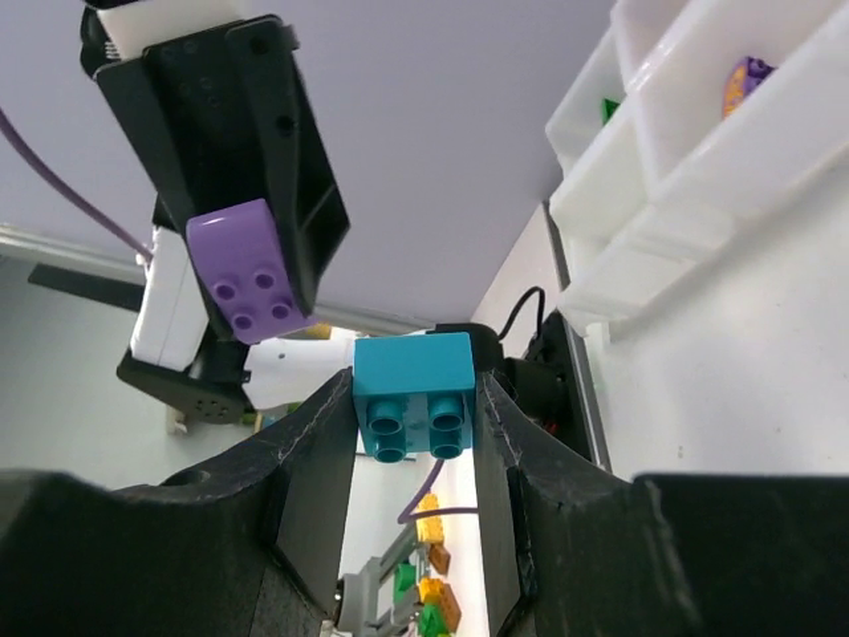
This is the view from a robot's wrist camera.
<question>Estimate the true distance between the cyan brick at 414,393 and the purple brick at 250,285. Tell me briefly.</question>
<answer>Close to 4.2 inches.</answer>
<question>checking depth order, the cyan brick at 414,393 or the tray at 691,174 nearer the camera? Tell me briefly.</question>
<answer>The cyan brick is closest.</answer>
<question>Need to know how long the purple brick at 250,285 is before moving on. Tell me briefly.</question>
<answer>I'd put the purple brick at 250,285 at 2.2 inches.</answer>
